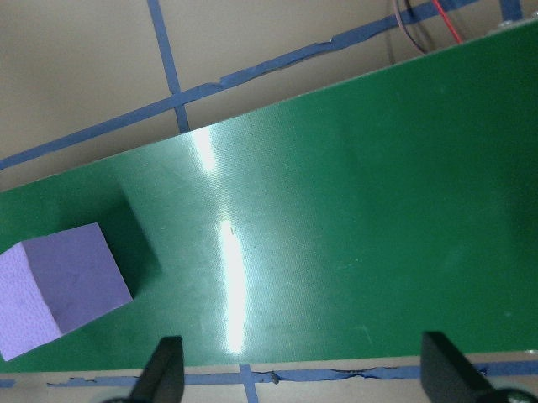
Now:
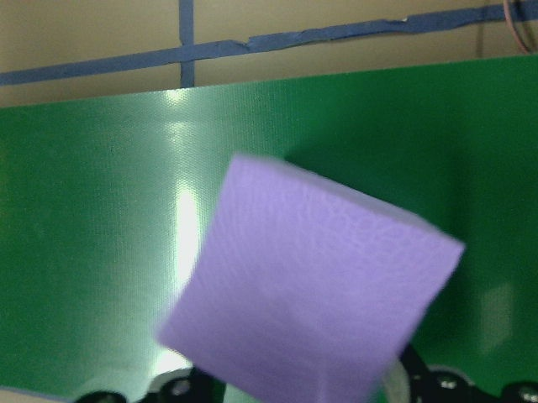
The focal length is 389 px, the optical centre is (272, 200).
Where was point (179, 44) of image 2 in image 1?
[170, 94]
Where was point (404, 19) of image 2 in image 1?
[330, 40]
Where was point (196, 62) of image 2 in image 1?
[185, 105]
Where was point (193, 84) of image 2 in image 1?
[188, 123]
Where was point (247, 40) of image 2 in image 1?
[219, 80]
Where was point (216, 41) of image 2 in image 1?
[197, 86]
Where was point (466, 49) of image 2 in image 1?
[380, 53]
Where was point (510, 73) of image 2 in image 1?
[385, 82]
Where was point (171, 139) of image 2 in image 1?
[176, 173]
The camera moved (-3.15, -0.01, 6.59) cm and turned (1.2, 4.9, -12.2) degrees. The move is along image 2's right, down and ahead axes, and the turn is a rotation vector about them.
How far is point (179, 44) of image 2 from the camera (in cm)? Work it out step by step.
Match in image 1: (170, 94)
Lens distortion: small
Without the rotation = (170, 94) rotated by (-1.2, -4.9, 12.2) degrees = (159, 77)
Parallax in y = 77 - 44 = 33 px
Pixels from centre = 77 - 200 = -123 px
Depth = (focal length · move down - pixels from centre · move ahead) / parallax = (389 · (-0.01) - (-123) · 6.59) / 33 = (-3.89 - (-810.57)) / 33 = 806.68 / 33 = 24.4 cm
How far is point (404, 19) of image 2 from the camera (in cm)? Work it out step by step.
Match in image 1: (330, 40)
Lens distortion: small
Without the rotation = (330, 40) rotated by (-1.2, -4.9, 12.2) degrees = (327, 63)
Parallax in x = 327 - 404 = -77 px
Pixels from centre = 327 - 272 = 55 px
Depth = (focal length · move right - pixels from centre · move ahead) / parallax = (389 · (-3.15) - 55 · 6.59) / (-77) = (-1225.35 - 362.45) / (-77) = -1587.8 / (-77) = 20.6 cm
